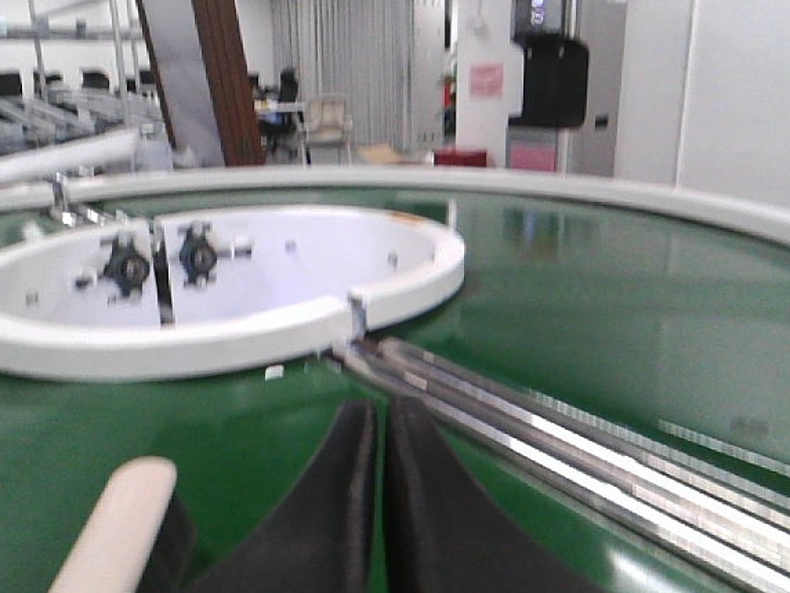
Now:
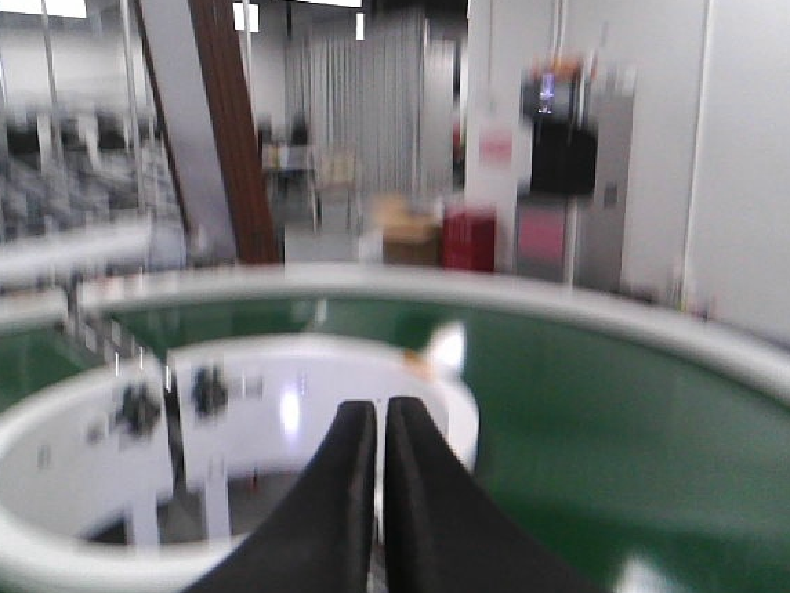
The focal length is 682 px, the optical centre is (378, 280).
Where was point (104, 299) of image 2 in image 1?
[91, 185]
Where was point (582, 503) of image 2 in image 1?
[571, 305]
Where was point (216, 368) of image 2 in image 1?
[204, 226]
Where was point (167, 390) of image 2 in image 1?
[155, 248]
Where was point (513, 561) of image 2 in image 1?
on the gripper
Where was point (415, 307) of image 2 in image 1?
[404, 195]
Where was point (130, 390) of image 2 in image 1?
[118, 240]
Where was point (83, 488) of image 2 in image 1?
hidden
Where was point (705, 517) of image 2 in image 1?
[693, 309]
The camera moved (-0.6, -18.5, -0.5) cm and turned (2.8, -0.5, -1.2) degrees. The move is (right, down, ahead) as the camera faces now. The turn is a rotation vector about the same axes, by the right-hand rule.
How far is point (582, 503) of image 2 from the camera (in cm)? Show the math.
Match in image 1: (571, 305)
Lens distortion: small
Corrected for the turn = (571, 305) rotated by (-2.8, 0.5, 1.2) degrees = (577, 343)
Shift in y = 343 - 503 = -160 px
Pixels from centre = 343 - 280 = 63 px
Depth = (focal length * move down - pixels from centre * move ahead) / shift = (682 * (-18.5) - 63 * (-0.5)) / (-160) = (-12617 - (-31.5)) / (-160) = -12585.5 / (-160) = 78.7 cm
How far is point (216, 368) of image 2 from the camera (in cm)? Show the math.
Match in image 1: (204, 226)
Lens distortion: small
Corrected for the turn = (204, 226) rotated by (-2.8, 0.5, 1.2) degrees = (212, 256)
Shift in y = 256 - 368 = -112 px
Pixels from centre = 256 - 280 = -24 px
Depth = (focal length * move down - pixels from centre * move ahead) / shift = (682 * (-18.5) - (-24) * (-0.5)) / (-112) = (-12617 - 12) / (-112) = -12629 / (-112) = 112.8 cm
